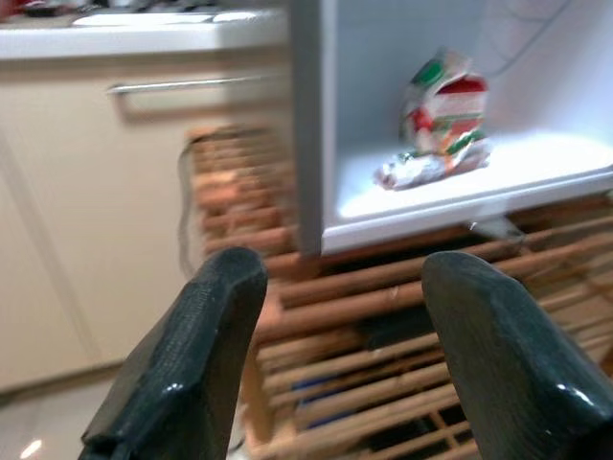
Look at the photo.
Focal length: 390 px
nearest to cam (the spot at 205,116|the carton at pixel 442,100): the carton at pixel 442,100
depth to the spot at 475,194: 39 centimeters
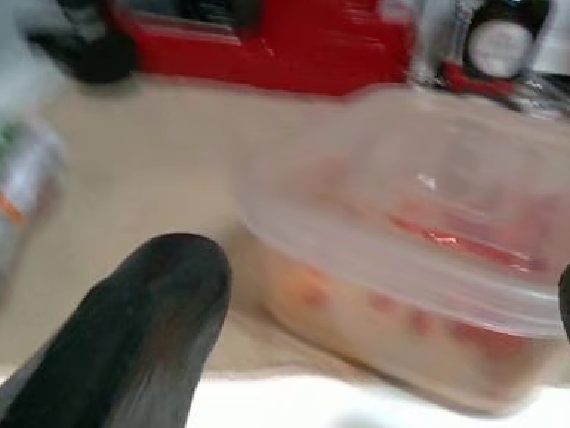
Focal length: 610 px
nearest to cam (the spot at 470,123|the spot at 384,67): the spot at 470,123
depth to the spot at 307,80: 49 centimeters
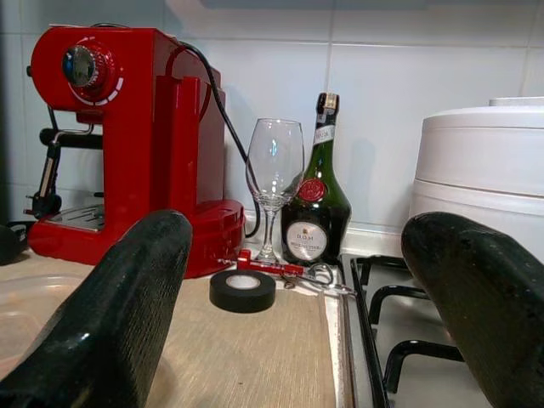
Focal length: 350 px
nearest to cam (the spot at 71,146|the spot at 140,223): the spot at 140,223
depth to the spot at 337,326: 32 centimeters
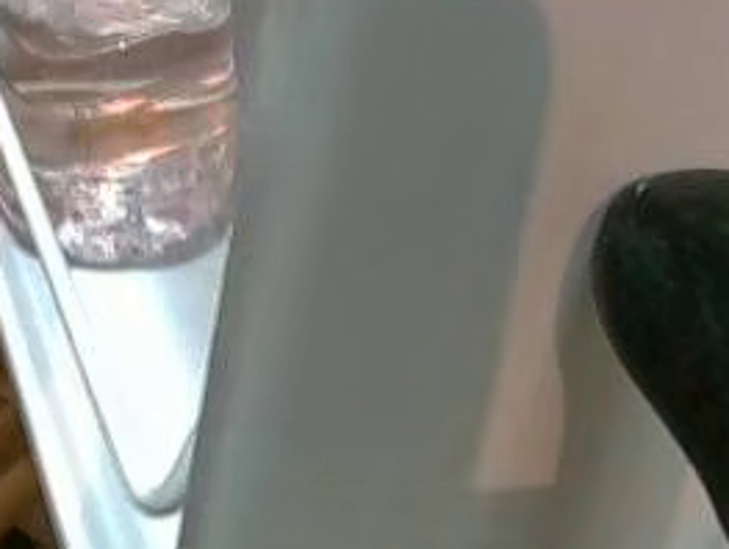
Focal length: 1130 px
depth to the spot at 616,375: 12 centimeters
